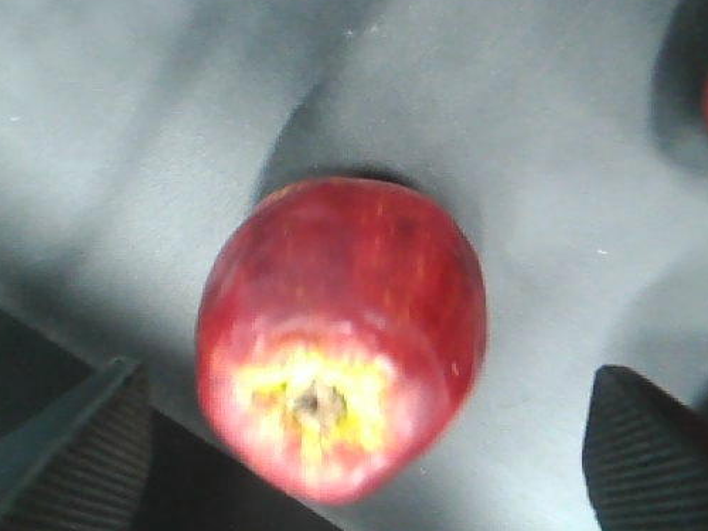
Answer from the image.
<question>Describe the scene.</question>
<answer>A shiny red apple with a yellow patch around its stem-like end sits on a smooth grey surface. Two dark ribbed gripper fingers show at the lower left and lower right. Part of another red object is just visible at the right edge.</answer>
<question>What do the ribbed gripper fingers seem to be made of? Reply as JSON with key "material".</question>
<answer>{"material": "rubber or plastic"}</answer>
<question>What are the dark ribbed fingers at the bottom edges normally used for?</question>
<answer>They are normally used for gripping and picking up objects.</answer>
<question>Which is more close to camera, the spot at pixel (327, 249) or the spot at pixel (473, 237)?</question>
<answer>the spot at pixel (327, 249)</answer>
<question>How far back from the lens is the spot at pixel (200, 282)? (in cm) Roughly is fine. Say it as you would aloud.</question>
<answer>twenty-three centimetres</answer>
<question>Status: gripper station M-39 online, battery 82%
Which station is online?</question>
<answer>Gripper station M-39</answer>
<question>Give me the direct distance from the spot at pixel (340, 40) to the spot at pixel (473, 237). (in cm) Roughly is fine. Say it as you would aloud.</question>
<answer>seven centimetres</answer>
